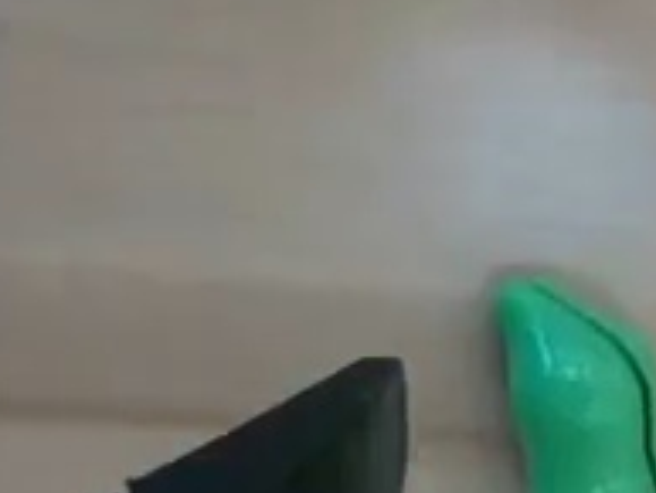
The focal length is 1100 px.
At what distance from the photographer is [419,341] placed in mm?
240

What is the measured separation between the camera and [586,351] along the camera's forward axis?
219 mm

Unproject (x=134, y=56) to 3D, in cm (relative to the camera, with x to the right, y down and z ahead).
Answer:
(-3.4, -3.6, 22.1)

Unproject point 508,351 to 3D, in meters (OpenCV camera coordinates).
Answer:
(0.037, 0.022, 0.228)

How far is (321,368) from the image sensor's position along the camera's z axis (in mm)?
242

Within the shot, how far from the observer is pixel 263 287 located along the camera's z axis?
23.6 centimetres

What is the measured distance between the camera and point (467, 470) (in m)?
0.250

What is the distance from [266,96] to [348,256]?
36 mm

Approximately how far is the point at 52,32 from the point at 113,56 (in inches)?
0.43

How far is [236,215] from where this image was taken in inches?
9.10

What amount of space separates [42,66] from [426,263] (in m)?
0.081

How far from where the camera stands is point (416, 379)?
9.55 inches

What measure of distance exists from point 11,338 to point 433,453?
88mm

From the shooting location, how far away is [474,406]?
0.245m

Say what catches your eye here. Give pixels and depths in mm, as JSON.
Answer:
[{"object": "green pod", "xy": [589, 467], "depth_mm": 224}]
